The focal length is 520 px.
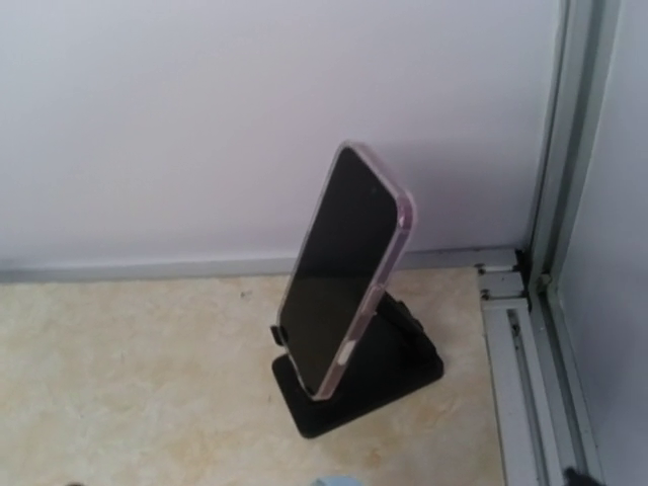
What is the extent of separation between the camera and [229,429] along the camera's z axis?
14.14 inches

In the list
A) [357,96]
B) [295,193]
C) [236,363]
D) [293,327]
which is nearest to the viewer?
[293,327]

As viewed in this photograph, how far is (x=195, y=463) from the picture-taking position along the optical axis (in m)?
0.343

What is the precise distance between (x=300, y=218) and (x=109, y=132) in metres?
0.177

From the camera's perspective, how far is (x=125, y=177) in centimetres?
43.4

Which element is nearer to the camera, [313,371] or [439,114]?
[313,371]

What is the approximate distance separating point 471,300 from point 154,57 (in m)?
0.308

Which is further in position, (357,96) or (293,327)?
(357,96)

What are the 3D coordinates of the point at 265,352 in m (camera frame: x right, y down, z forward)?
(-0.042, 0.086, 0.404)

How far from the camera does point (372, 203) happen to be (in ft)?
0.848

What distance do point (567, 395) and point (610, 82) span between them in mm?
227

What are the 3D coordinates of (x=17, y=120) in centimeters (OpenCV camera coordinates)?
(-25.7, -10.5, 39.7)

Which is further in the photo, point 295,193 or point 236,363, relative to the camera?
point 295,193

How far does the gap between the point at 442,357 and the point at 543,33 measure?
0.793 ft

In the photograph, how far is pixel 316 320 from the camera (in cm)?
31.0

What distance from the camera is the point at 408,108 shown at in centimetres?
36.9

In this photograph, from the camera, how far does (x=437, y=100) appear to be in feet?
1.188

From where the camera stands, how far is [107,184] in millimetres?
440

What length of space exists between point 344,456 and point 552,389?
0.166 metres

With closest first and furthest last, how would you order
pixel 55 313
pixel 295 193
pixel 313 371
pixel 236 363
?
pixel 313 371, pixel 236 363, pixel 295 193, pixel 55 313

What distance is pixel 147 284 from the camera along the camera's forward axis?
0.477 meters

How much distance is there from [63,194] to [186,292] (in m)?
0.149

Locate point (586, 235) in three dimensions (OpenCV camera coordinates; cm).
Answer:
(20.3, -0.6, 36.5)
